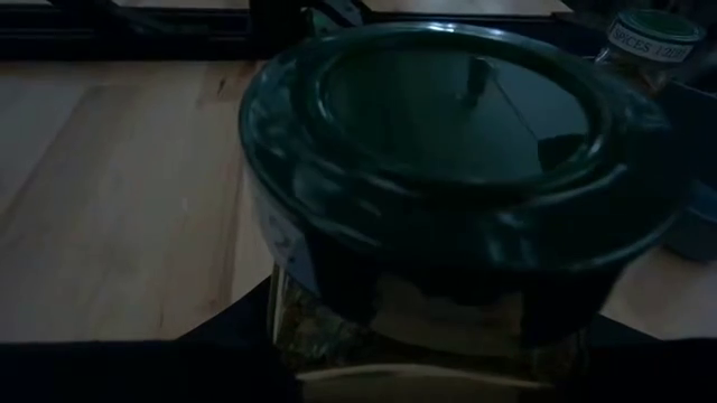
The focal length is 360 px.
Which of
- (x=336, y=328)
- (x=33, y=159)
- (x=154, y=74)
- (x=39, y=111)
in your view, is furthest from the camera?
(x=154, y=74)

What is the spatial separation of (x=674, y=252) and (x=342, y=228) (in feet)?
0.930

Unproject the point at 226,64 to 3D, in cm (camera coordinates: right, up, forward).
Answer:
(-13.6, 14.0, 36.6)

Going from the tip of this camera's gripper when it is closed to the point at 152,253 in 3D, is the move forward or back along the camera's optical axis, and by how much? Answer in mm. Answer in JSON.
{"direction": "forward", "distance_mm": 107}

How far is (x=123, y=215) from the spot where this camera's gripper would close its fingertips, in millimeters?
206

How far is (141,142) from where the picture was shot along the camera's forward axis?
28.1cm

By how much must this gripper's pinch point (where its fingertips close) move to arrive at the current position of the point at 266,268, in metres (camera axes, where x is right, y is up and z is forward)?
(-0.067, -0.019, 0.105)

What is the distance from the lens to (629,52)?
0.202 metres

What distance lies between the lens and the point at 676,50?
0.638 ft

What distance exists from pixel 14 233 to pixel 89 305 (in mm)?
80

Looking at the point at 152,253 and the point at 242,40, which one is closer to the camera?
the point at 152,253

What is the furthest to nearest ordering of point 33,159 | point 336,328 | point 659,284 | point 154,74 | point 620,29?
point 154,74 → point 33,159 → point 659,284 → point 620,29 → point 336,328

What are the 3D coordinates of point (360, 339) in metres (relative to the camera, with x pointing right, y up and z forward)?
(0.000, -0.025, 0.066)

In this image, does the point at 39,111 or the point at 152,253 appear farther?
the point at 39,111

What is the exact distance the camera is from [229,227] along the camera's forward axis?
23.2 centimetres

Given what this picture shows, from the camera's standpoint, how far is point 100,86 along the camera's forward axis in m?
0.328

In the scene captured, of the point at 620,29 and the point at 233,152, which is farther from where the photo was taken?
the point at 233,152

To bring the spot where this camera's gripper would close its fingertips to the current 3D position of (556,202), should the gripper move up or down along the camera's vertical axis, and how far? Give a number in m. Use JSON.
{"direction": "up", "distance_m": 0.019}

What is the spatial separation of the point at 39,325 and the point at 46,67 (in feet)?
0.935

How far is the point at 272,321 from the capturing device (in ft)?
0.214

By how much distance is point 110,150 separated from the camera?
0.897 ft

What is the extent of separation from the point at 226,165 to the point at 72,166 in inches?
4.30

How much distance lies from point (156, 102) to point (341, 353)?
32.7 cm

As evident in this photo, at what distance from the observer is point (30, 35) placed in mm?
343

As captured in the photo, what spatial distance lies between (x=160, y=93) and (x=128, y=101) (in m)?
0.027

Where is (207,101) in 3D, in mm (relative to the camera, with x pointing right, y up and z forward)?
(-137, 91, 323)

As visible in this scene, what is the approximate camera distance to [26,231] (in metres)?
0.221
